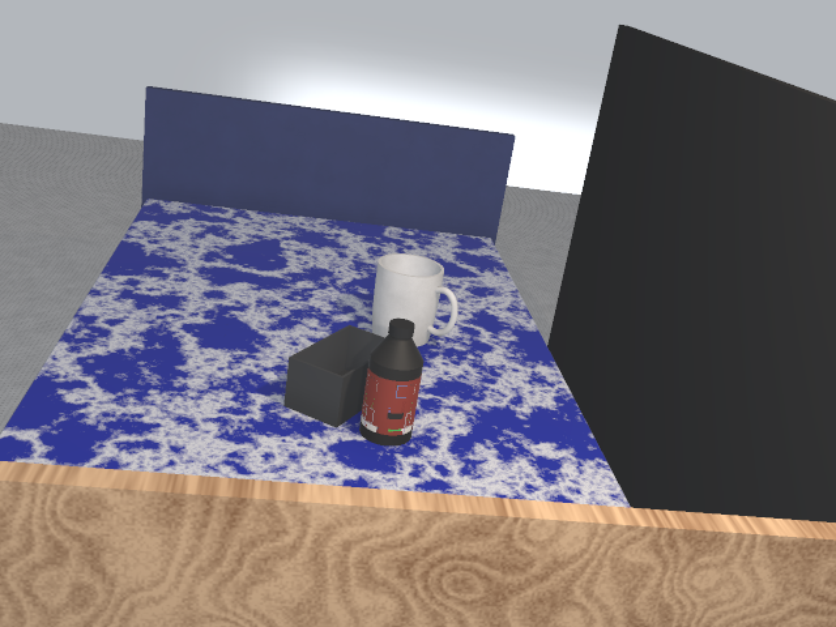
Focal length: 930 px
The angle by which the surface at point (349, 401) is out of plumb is 0°.
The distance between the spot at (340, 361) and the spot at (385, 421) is 18.3cm.
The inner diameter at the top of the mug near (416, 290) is 9.0cm.
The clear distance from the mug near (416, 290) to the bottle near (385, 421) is 22.1cm.
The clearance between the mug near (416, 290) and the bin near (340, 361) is 11.7cm.
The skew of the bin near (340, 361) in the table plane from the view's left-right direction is 62°.
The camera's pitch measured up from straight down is 68°.
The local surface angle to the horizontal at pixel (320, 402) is 90°.
